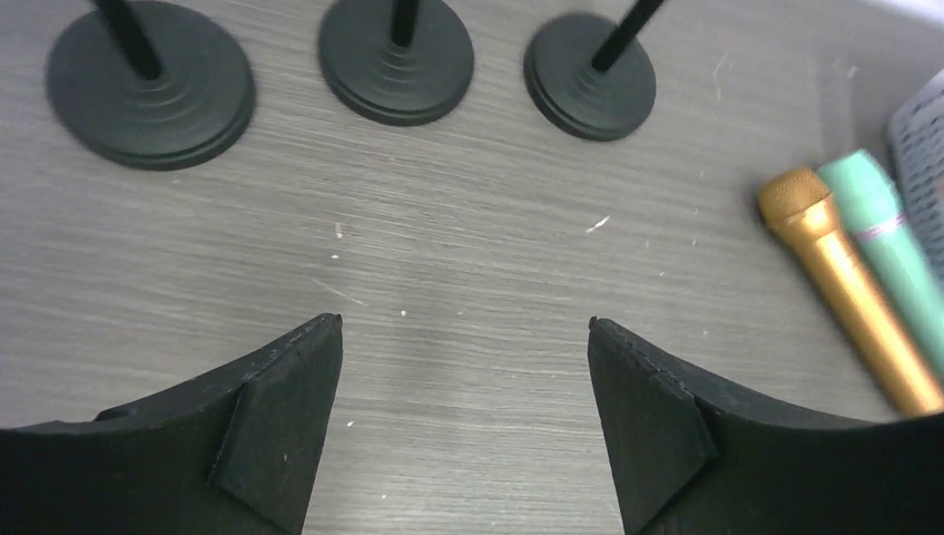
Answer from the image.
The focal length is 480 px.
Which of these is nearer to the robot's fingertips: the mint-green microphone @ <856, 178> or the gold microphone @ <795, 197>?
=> The gold microphone
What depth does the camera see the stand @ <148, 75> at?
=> About 27.9 cm
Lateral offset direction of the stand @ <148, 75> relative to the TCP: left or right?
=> Left
